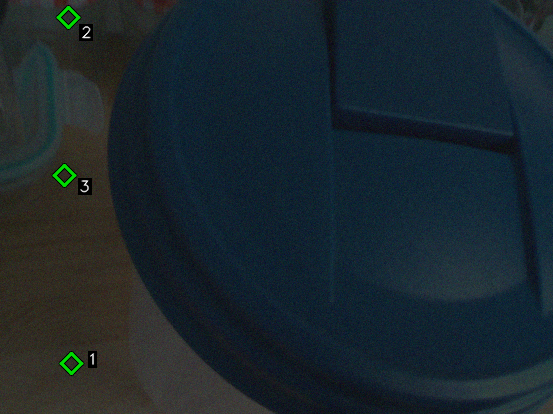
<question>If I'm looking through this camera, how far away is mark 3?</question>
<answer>Approx. 38.1 centimeters.</answer>
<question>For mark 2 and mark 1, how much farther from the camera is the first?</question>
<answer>Approx. 5.8 centimeters.</answer>
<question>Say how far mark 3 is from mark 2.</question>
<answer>Approx. 11.1 centimeters.</answer>
